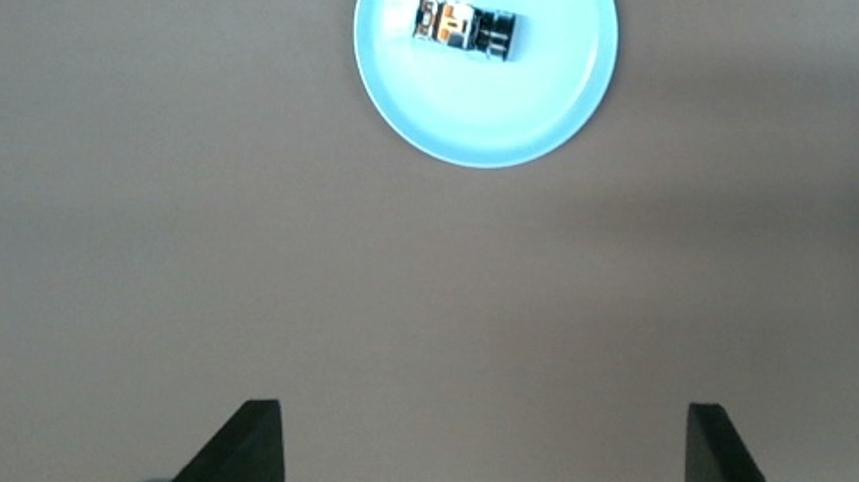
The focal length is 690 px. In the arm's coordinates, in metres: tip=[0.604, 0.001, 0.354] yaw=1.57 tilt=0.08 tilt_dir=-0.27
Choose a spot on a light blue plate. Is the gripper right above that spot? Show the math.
Light blue plate: pixel (473, 110)
Spot straight below the gripper: (524, 184)
Error right in the picture ≈ -0.036 m
Error up in the picture ≈ 0.057 m
Picture right, in the arm's axes = (cos(yaw), sin(yaw)) = (cos(1.57), sin(1.57)) = (0.001, 1.000)
Picture up, in the arm's axes = (-sin(yaw), cos(yaw)) = (-1.000, 0.001)
Move = error right · picture right + error up · picture up = -0.036 · (0.001, 1.000) + 0.057 · (-1.000, 0.001) = (-0.057, -0.036) m
New position = tip + move = (0.604, 0.001) + (-0.057, -0.036) = (0.547, -0.035) m
Distance to move = √((-0.057)² + (-0.036)²) = 0.067 m
Lined up (within 0.02 m)? 0.067 ≥ 0.02, so no
